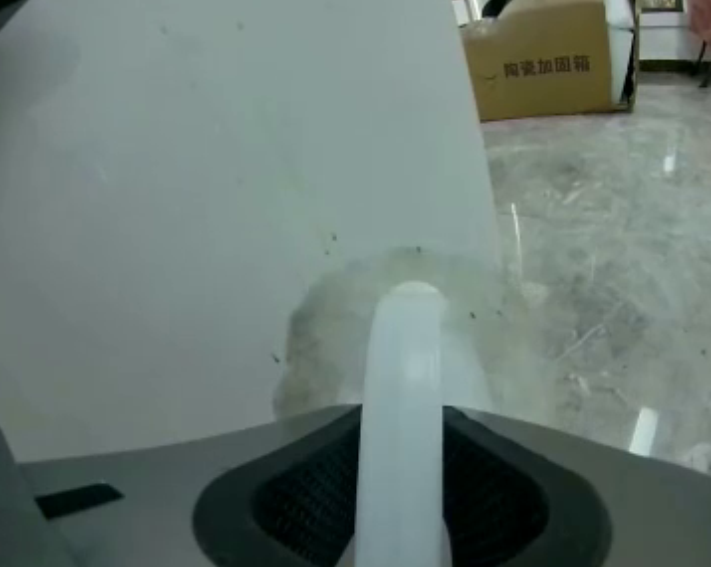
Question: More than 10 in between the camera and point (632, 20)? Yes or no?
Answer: yes

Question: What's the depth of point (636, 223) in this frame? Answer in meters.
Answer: 0.401 m

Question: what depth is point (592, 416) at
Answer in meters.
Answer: 0.244 m

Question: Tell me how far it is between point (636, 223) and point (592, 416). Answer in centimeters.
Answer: 39.8 cm

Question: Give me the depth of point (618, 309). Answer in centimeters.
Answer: 31.3 cm

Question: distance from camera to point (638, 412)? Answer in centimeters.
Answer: 21.8 cm

